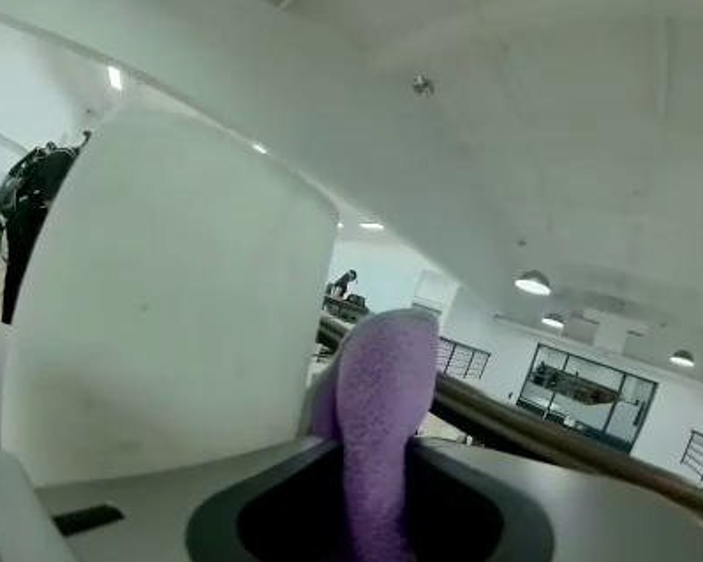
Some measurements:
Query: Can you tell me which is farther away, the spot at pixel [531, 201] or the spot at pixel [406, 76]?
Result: the spot at pixel [531, 201]
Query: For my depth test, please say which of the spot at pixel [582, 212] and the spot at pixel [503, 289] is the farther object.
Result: the spot at pixel [503, 289]
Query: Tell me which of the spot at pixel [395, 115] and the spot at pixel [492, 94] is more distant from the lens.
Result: the spot at pixel [395, 115]
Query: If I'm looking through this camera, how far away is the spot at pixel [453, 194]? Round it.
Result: 3.6 m
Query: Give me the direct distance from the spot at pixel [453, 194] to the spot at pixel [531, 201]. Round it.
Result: 1.1 m
